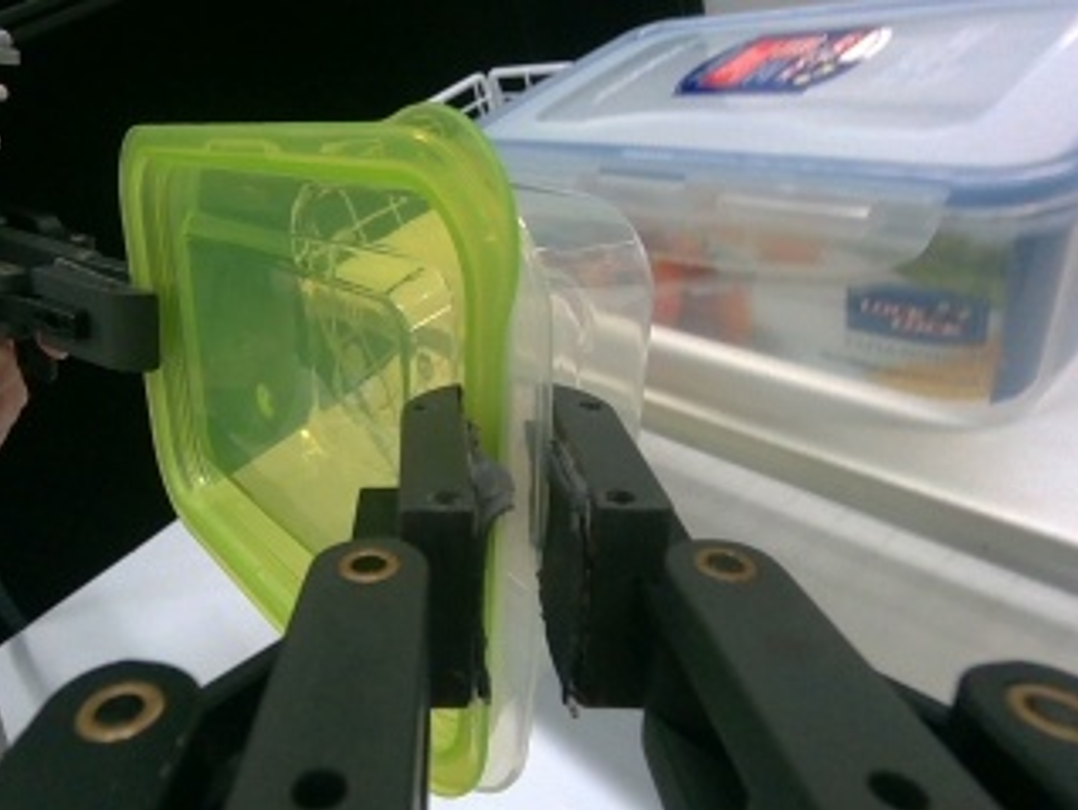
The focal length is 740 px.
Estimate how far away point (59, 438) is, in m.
1.078
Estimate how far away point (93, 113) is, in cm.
101.5
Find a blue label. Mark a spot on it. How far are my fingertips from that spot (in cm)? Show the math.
Where the fingertips would meet: at (497, 462), depth ≈ 11.2 cm
Blue label: at (781, 62), depth ≈ 22.4 cm
Ahead = object depth - fingertip depth = 22.4 - 11.2 = 11.2 cm
Right of the fingertips ≈ 9.6 cm
Down from the fingertips ≈ -11.4 cm
Distance = sqrt(ahead^2 + right^2 + down^2) = sqrt(11.2^2 + 9.6^2 + (-11.4)^2) = 18.6 cm
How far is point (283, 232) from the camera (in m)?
0.165
